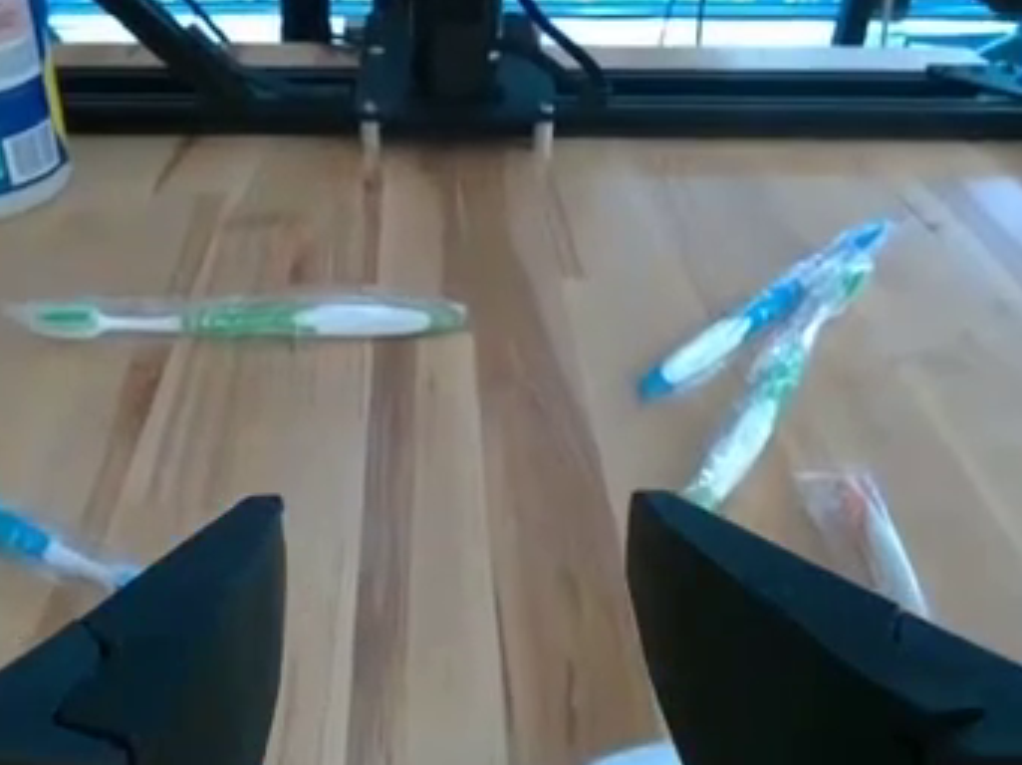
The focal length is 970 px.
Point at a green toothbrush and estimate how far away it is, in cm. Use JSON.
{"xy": [237, 318], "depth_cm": 43.2}
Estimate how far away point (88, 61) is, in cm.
67.6
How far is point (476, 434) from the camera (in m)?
0.37
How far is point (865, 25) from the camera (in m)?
2.23
